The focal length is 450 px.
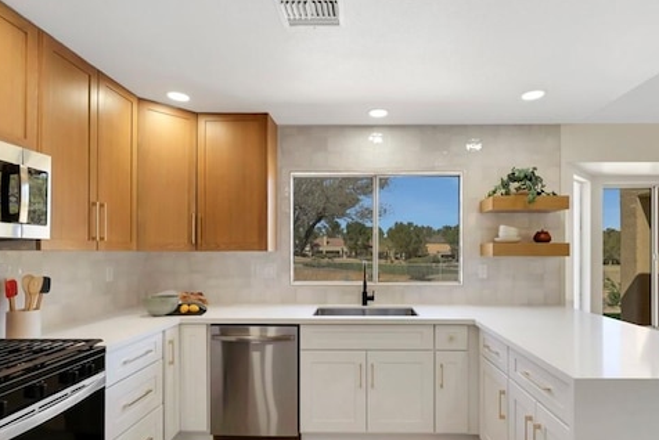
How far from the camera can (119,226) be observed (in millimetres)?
2862

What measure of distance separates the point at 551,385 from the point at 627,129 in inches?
109

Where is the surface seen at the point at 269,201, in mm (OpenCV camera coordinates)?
(-452, -138, 3416)

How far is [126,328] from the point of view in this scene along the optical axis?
260 centimetres

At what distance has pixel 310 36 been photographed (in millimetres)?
2090

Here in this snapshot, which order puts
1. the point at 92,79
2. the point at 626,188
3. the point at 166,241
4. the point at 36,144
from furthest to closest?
the point at 626,188 → the point at 166,241 → the point at 92,79 → the point at 36,144

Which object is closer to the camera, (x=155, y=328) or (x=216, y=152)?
(x=155, y=328)

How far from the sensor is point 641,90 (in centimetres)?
288

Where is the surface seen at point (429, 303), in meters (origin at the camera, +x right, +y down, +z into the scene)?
(0.81, 0.68, 3.61)

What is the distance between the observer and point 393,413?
294 centimetres

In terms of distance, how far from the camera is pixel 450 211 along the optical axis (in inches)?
147

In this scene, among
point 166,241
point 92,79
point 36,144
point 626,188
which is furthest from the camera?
point 626,188

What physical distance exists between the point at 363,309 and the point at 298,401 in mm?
872

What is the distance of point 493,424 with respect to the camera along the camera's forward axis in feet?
8.56

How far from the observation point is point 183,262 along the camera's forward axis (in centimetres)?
370

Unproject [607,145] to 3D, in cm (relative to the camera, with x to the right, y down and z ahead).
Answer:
(226, -60, 363)

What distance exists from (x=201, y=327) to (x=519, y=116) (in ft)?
9.08

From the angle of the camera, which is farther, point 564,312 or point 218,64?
point 564,312

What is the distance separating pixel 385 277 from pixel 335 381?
3.41 feet

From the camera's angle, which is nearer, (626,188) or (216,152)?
(216,152)

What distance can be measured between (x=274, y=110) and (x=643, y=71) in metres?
2.26

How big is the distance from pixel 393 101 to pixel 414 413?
2.07 meters

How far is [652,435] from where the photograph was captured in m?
1.59
